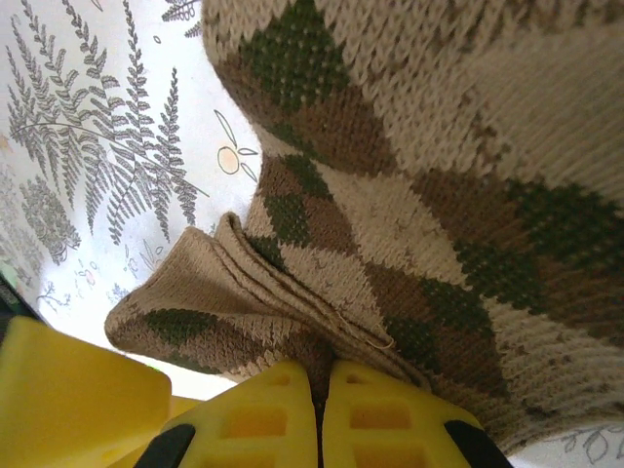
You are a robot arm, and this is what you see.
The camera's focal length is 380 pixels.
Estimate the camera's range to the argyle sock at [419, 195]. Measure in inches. 2.5 inches.
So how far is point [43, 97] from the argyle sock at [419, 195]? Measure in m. 0.179 meters.
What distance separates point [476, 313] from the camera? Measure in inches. 2.7 inches.
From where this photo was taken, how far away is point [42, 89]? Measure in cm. 16.4 centimeters.
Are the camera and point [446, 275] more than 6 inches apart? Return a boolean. False
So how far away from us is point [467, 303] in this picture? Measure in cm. 7.0 centimeters.
